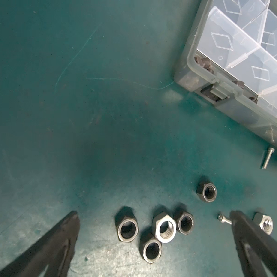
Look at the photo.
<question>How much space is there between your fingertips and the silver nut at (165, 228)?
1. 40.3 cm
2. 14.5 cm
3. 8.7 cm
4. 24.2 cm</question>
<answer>3</answer>
